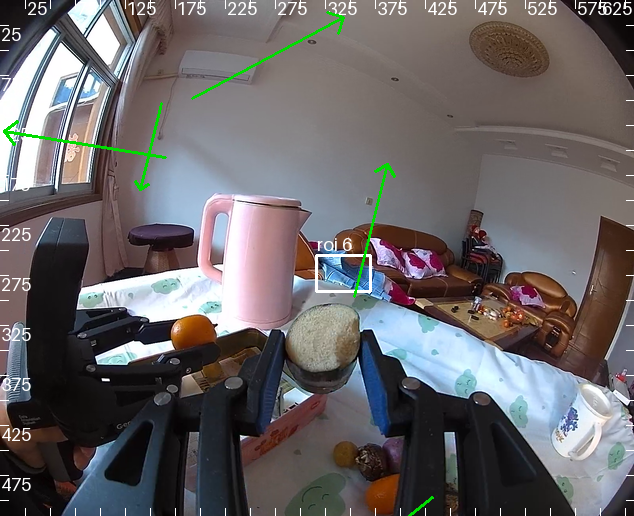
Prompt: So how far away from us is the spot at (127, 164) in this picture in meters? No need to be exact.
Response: around 1.6 metres

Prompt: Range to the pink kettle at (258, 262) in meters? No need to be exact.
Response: around 0.4 metres

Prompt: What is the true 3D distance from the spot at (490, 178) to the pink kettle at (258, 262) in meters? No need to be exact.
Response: around 4.9 metres

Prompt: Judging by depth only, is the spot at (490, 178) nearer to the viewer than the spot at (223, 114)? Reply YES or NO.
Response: NO

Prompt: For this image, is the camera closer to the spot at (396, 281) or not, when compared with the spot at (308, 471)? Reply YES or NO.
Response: NO

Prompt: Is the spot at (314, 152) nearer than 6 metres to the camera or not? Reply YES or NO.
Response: YES

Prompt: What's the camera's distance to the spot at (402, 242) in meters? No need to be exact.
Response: around 2.9 metres

